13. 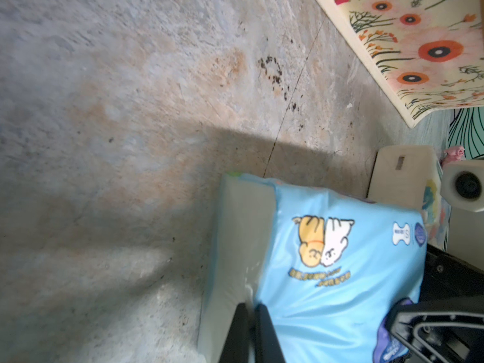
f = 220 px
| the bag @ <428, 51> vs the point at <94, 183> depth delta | 9.8 centimeters |
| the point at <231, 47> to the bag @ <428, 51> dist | 18.4 centimeters |
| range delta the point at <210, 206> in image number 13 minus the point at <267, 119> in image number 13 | -2.3 centimeters |
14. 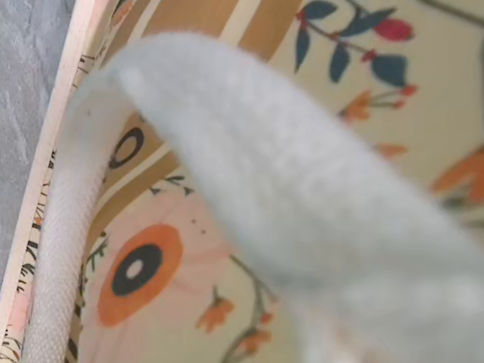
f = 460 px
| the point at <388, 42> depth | 9.9 centimeters |
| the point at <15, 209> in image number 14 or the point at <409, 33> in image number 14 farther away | the point at <15, 209> in image number 14 |
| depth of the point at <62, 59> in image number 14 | 41.6 centimeters |
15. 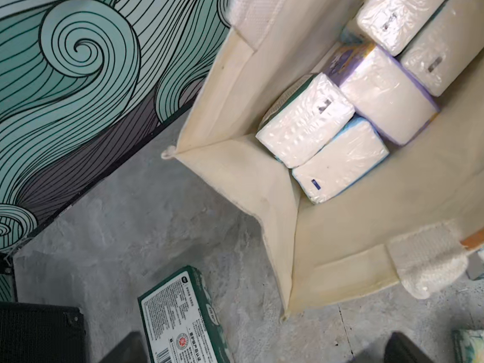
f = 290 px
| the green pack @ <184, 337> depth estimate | 37.9 centimeters |
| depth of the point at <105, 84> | 54.6 centimeters |
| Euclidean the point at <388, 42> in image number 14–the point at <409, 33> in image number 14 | 0.3 centimeters |
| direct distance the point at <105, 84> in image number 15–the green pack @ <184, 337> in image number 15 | 43.0 centimeters |
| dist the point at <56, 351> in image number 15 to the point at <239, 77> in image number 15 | 45.3 centimeters |
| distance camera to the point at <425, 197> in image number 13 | 20.7 centimeters |
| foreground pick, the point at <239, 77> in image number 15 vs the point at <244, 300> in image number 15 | the point at <239, 77> in image number 15 |
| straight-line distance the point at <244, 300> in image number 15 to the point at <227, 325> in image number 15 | 4.1 centimeters |
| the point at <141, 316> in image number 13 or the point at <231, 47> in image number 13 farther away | the point at <231, 47> in image number 13 |
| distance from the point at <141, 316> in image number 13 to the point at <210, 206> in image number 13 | 5.9 centimeters |
